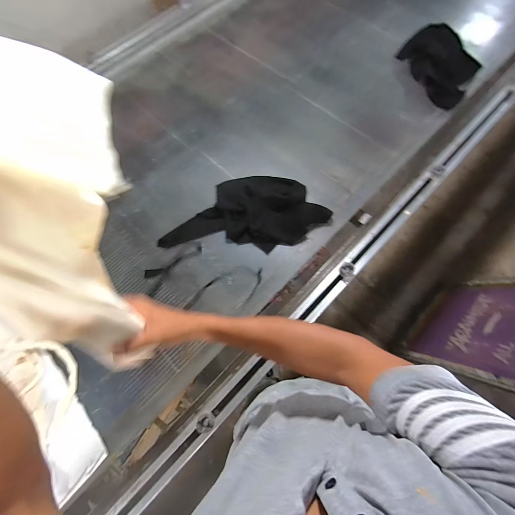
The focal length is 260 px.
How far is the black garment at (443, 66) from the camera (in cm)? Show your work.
Edge pixels: (410, 36), (461, 100)
Real size ~ 30.5 cm
Apparent size = sqrt((461 - 410)**2 + (100 - 36)**2) = 82 px
Depth = focal length * real size / apparent size = 260 * 30.5 / 82 = 96.7 cm
